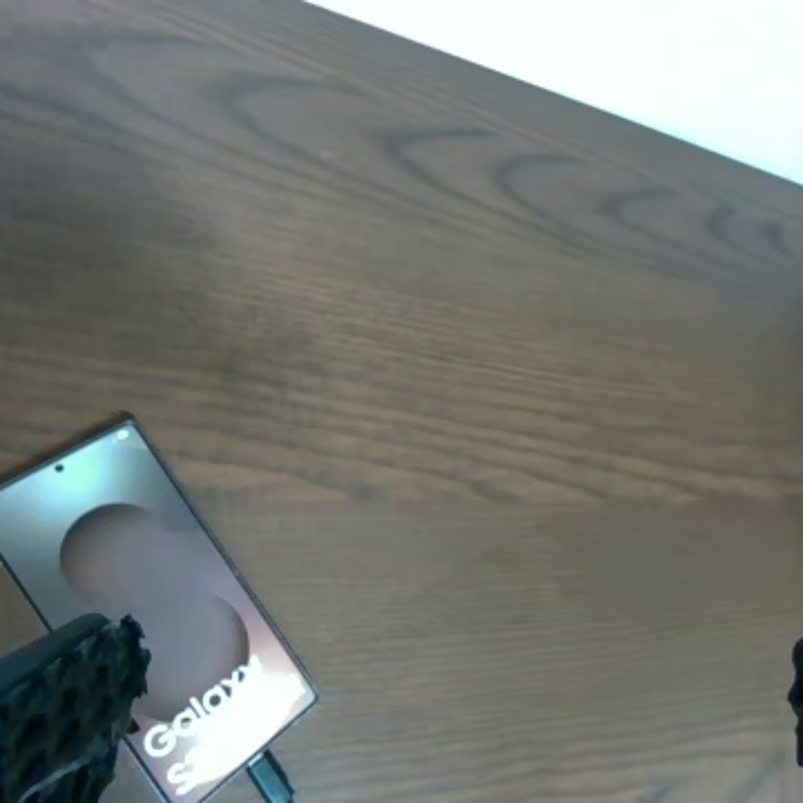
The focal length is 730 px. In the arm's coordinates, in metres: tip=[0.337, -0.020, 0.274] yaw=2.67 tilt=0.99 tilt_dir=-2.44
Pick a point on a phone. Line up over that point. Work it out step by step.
Phone: pixel (110, 549)
Going straight down, the gripper lands at: (138, 701)
Gap right in the image ≈ -0.024 m
Gap up in the image ≈ 0.062 m
Image right, in the arm's axes = (cos(yaw), sin(yaw)) = (cos(2.67), sin(2.67)) = (-0.891, 0.454)
Image up, in the arm's axes = (-sin(yaw), cos(yaw)) = (-0.454, -0.891)
Move = gap right × image right + gap up × image up = -0.024 × (-0.891, 0.454) + 0.062 × (-0.454, -0.891) = (-0.007, -0.066) m
Goal = tip + move = (0.337, -0.020) + (-0.007, -0.066) = (0.330, -0.086) m
Distance to move = √((-0.007)² + (-0.066)²) = 0.066 m
Lined up to begin with (within 0.02 m)? 0.066 ≥ 0.02, so no
